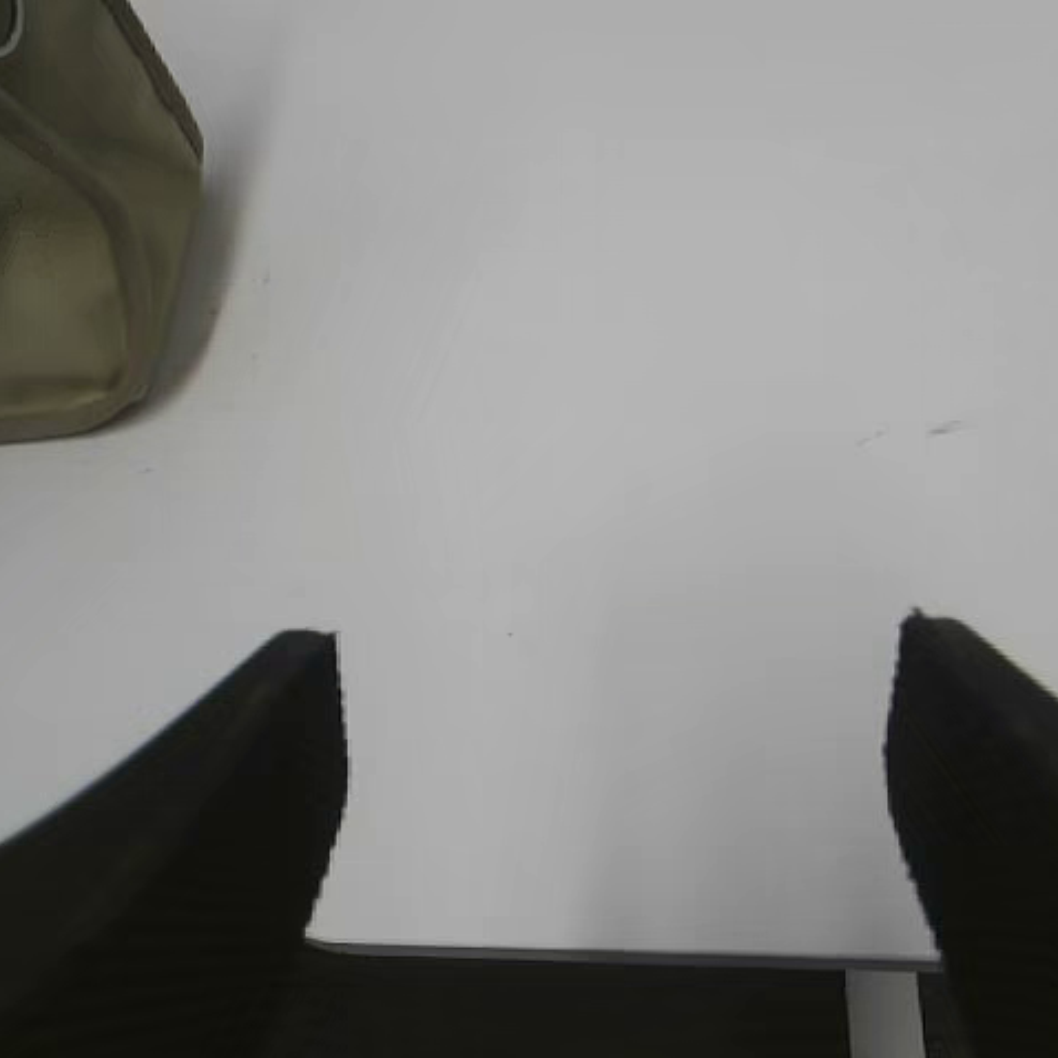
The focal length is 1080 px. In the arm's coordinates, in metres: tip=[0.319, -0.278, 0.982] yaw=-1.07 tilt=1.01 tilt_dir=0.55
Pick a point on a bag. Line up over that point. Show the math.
Bag: pixel (29, 240)
Spot straight below the gripper: (667, 1012)
Offset right in the picture ≈ -0.210 m
Offset up in the picture ≈ 0.239 m
Picture right, in the arm's axes = (cos(yaw), sin(yaw)) = (cos(-1.07), sin(-1.07)) = (0.480, -0.877)
Picture up, in the arm's axes = (-sin(yaw), cos(yaw)) = (0.877, 0.480)
Move = offset right × picture right + offset up × picture up = -0.210 × (0.480, -0.877) + 0.239 × (0.877, 0.480) = (0.109, 0.299) m
Target = tip + move = (0.319, -0.278) + (0.109, 0.299) = (0.428, 0.021) m
Length of the move = √(0.109² + 0.299²) = 0.318 m
Lined up before moving (within 0.02 m)? 0.318 ≥ 0.02, so no
